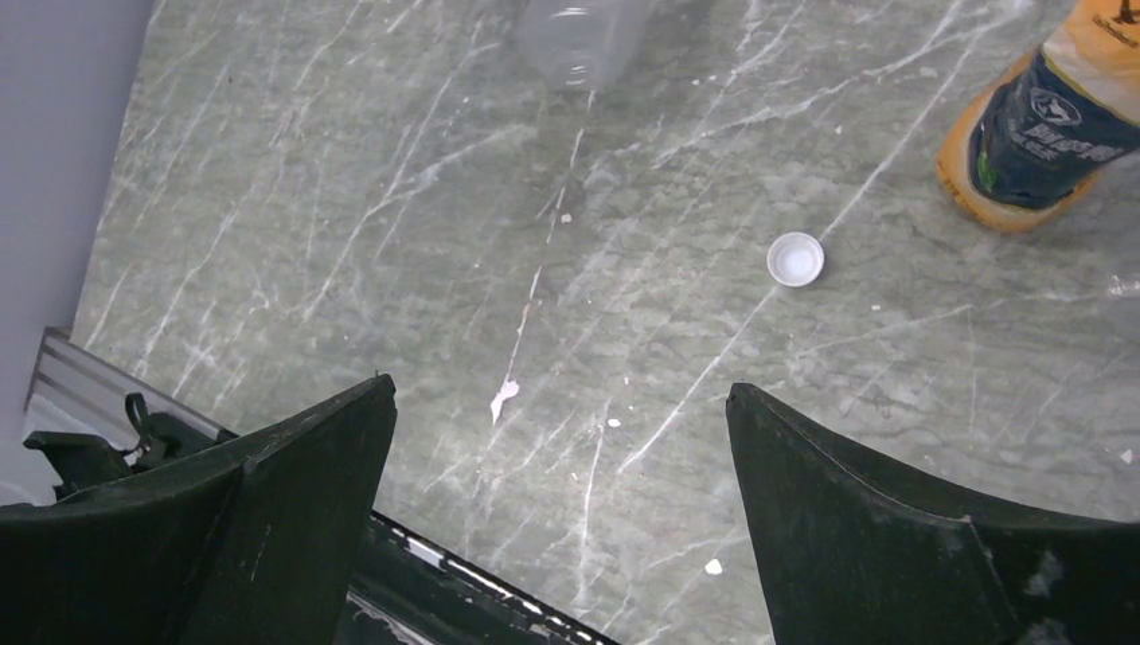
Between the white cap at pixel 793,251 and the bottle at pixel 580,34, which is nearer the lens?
The white cap.

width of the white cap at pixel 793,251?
31 mm.

